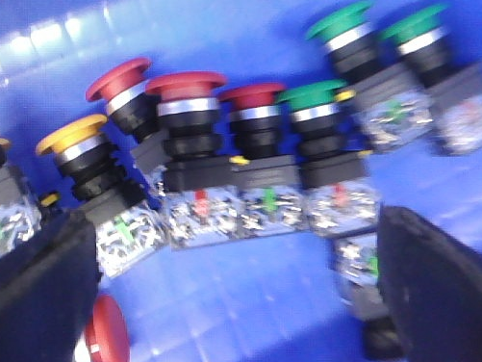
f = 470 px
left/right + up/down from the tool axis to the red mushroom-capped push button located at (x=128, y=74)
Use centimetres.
left 4.9 centimeters / up 1.7 centimeters
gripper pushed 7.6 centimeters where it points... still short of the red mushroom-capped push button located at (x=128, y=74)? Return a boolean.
true
